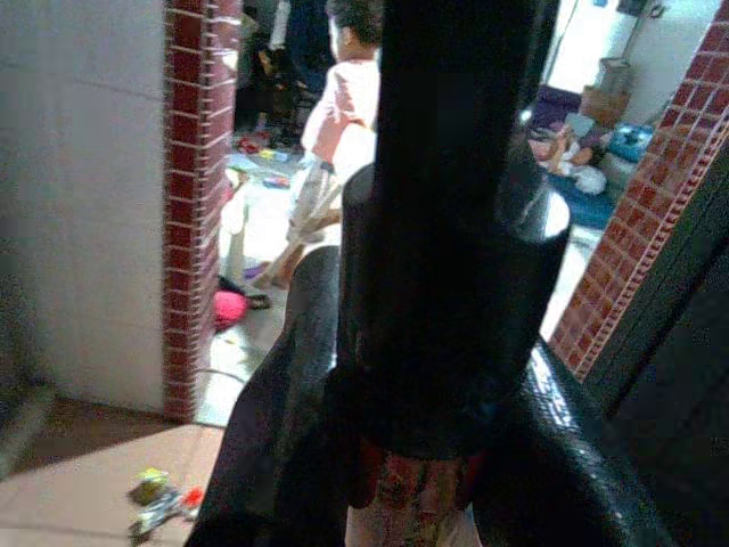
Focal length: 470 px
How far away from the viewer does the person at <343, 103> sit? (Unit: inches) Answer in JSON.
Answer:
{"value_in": 47.9}
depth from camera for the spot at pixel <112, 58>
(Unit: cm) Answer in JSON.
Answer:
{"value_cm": 68.7}
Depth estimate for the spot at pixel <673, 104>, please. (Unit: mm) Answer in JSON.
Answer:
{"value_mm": 896}
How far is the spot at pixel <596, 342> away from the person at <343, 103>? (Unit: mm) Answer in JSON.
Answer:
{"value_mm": 843}
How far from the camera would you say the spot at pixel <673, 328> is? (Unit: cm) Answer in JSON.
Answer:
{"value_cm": 91.5}
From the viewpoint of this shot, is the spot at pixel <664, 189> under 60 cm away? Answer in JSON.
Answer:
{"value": false}
